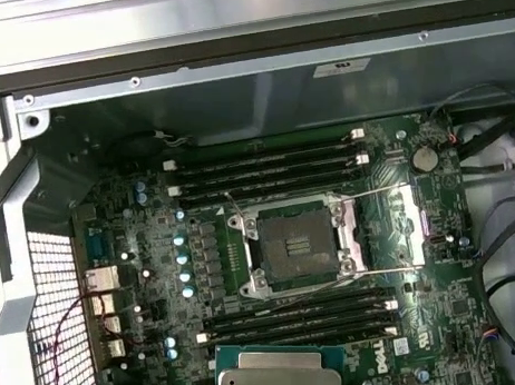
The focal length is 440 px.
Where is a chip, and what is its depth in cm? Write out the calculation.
Pixel: (297, 244)
Endpoints: (260, 252), (334, 239)
Size in the image = √((334 − 260)² + (252 − 239)²) = 75 px
Real size ≈ 5.9 cm
Distance from the camera = focal length × real size ÷ size in the image = 440 × 5.9 ÷ 75 = 34.6 cm
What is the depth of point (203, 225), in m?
0.348
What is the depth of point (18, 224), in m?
0.216
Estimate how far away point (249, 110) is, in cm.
28.8
